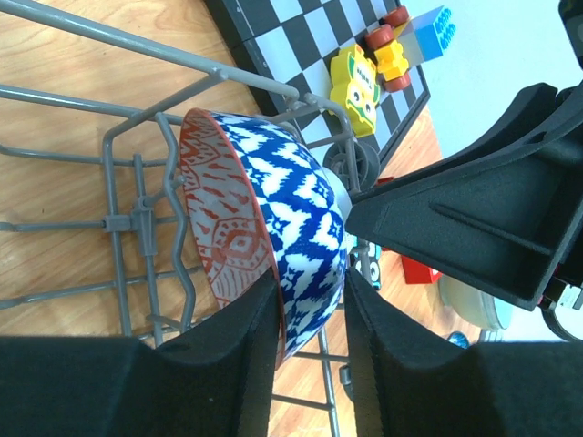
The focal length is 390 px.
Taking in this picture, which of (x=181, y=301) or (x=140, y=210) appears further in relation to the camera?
(x=181, y=301)

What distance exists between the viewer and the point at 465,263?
0.510 feet

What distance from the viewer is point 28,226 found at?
170 mm

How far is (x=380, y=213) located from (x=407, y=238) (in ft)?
0.051

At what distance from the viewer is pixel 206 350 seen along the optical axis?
0.070 metres

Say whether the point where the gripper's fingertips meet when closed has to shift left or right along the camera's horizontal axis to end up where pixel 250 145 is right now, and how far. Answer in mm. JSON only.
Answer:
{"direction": "left", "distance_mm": 22}

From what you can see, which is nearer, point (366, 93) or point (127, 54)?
point (127, 54)

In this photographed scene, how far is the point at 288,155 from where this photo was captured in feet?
0.456

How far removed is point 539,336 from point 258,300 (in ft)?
2.631

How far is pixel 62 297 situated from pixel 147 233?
0.149 feet

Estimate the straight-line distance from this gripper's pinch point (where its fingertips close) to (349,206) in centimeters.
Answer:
3.7

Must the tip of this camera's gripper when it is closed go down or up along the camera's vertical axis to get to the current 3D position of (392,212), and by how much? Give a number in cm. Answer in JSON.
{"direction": "up", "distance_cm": 2.2}

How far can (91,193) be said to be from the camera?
19.3cm

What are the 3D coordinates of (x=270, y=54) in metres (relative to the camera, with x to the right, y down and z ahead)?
(-0.015, -0.115, 0.277)

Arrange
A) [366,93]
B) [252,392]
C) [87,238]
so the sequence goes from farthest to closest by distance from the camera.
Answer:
[366,93] > [87,238] > [252,392]

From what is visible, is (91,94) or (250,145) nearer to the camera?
(250,145)

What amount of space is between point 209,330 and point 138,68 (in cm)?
18.5

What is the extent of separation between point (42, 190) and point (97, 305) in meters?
0.057

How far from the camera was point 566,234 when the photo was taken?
0.448 ft

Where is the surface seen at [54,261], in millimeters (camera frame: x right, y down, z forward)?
(-104, 19, 177)

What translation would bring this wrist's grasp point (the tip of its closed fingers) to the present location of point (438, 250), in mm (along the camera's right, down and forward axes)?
(52, -7, 7)

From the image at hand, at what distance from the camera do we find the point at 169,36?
0.238 m

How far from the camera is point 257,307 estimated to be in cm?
9.9

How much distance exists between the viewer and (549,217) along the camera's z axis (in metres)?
0.146

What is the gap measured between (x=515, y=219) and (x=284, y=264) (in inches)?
3.75

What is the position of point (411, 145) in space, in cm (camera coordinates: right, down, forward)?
(15.6, -9.5, 50.4)

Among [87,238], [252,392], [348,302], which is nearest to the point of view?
[252,392]
